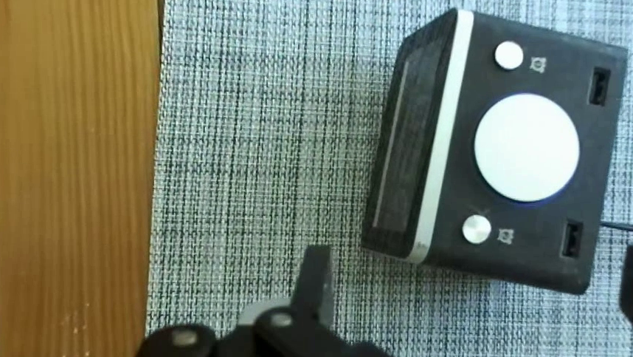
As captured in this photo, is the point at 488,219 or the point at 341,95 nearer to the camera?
the point at 488,219

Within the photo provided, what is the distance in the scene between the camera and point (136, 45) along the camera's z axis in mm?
269

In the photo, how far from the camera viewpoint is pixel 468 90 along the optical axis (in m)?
0.198

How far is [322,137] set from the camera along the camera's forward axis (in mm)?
265

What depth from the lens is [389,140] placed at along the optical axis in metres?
0.248

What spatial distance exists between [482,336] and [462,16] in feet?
0.504

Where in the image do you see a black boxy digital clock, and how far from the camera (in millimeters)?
[492,147], 194 millimeters

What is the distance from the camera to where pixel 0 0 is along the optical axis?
0.889 feet

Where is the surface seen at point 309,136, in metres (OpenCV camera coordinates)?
(-0.003, -0.020, 0.265)

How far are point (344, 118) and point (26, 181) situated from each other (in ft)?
0.489

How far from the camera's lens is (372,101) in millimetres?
267

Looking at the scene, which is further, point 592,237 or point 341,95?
point 341,95

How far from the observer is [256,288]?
0.260 metres

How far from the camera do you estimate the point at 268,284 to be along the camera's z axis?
0.855 ft

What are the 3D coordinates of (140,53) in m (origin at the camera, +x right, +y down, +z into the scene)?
(-0.082, -0.059, 0.269)

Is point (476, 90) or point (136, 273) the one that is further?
point (136, 273)

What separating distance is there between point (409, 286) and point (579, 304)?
8.8cm

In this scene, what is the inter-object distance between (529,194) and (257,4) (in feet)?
0.523
